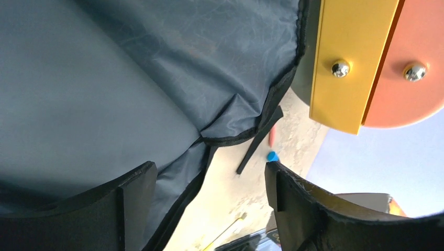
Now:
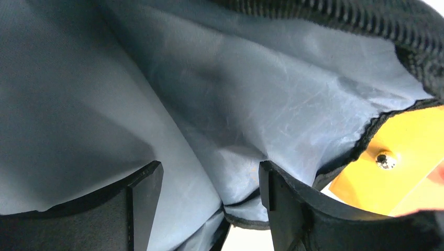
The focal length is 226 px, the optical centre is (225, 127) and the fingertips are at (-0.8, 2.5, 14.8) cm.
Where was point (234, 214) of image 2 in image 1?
[208, 135]
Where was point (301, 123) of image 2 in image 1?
[218, 29]
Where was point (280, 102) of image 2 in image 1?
[188, 10]
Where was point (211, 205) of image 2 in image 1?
[188, 132]
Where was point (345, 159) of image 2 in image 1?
[291, 69]
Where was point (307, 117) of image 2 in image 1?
[221, 22]
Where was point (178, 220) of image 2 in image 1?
[158, 142]
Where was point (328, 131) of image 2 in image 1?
[253, 37]
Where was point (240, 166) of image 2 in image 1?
[185, 76]
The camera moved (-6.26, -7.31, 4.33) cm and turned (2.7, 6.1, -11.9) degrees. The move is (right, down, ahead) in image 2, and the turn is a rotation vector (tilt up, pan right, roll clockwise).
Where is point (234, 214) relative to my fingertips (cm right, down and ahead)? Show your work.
Same point in image 1: (208, 135)
Lens distortion: small
With the camera's turn undone = (208, 135) rotated by (-2.7, -6.1, 11.9) degrees = (181, 140)
Parallax in y = 140 - 214 = -74 px
Pixels from centre = 140 - 127 = 13 px
Depth = (focal length × move down - pixels from centre × move ahead) / parallax = (226 × (-7.31) - 13 × 4.33) / (-74) = (-1652.06 - 56.29) / (-74) = -1708.35 / (-74) = 23.1 cm
Right of the camera = (x - centre x) × depth / focal length = (234 - 225) × 23.1 / 226 = 0.9 cm
Down from the camera = (y - centre y) × depth / focal length = (214 - 127) × 23.1 / 226 = 8.9 cm
Offset = (right, down, depth) - fingertips = (0.9, 8.9, 23.1) - (-0.8, 2.5, 14.8) = (1.7, 6.4, 8.3) cm
If I closed now, would that point be between the fingertips? no
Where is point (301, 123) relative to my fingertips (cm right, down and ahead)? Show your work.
Same point in image 1: (218, 29)
Lens distortion: small
With the camera's turn undone = (218, 29) rotated by (-2.7, -6.1, 11.9) degrees = (213, 39)
Parallax in x = 213 - 301 = -88 px
Pixels from centre = 213 - 225 = -12 px
Depth = (focal length × move right - pixels from centre × move ahead) / parallax = (226 × (-6.26) - (-12) × 4.33) / (-88) = (-1414.76 - (-51.96)) / (-88) = -1362.8 / (-88) = 15.5 cm
Right of the camera = (x - centre x) × depth / focal length = (301 - 225) × 15.5 / 226 = 5.2 cm
Down from the camera = (y - centre y) × depth / focal length = (123 - 127) × 15.5 / 226 = -0.3 cm
Offset = (right, down, depth) - fingertips = (5.2, -0.3, 15.5) - (-0.8, 2.5, 14.8) = (6.0, -2.8, 0.7) cm
If I closed now, would that point be between the fingertips? no
